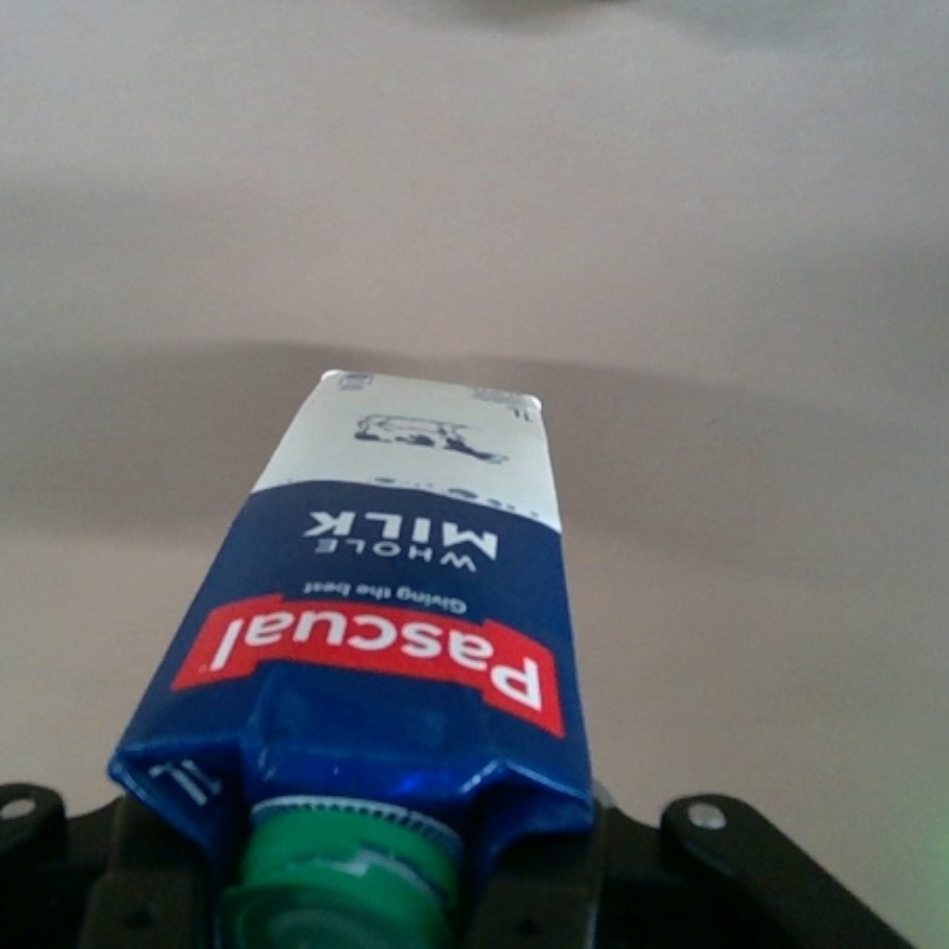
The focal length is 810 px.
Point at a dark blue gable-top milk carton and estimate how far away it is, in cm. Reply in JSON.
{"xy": [356, 724], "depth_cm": 9.7}
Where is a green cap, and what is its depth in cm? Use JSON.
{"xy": [337, 874], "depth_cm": 9.3}
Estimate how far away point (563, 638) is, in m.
0.12
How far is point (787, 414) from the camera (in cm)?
36.9
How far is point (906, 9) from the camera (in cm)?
30.3
